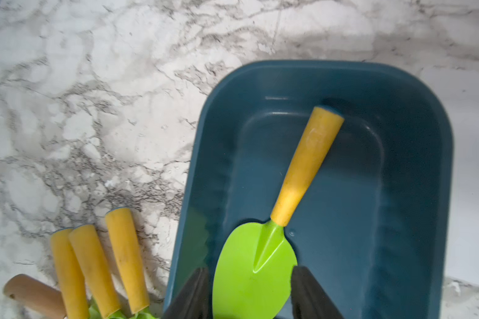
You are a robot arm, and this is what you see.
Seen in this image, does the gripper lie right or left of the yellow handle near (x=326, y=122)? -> Left
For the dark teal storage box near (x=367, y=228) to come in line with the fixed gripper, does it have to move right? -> No
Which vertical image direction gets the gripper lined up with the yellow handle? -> Up
